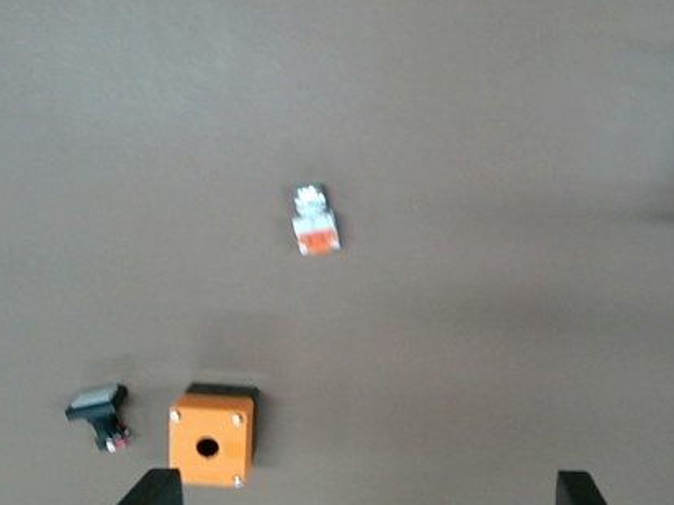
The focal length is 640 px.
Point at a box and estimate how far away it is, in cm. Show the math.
Location: (211, 433)
Endpoints: (206, 486), (215, 384)
Apparent size = √((215 - 206)² + (486 - 384)²) = 102 px
Real size ≈ 10.0 cm
Depth = focal length × real size / apparent size = 640 × 10.0 / 102 = 62.7 cm
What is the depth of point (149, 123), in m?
0.592
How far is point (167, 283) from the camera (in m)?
0.625
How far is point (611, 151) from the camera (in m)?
0.620
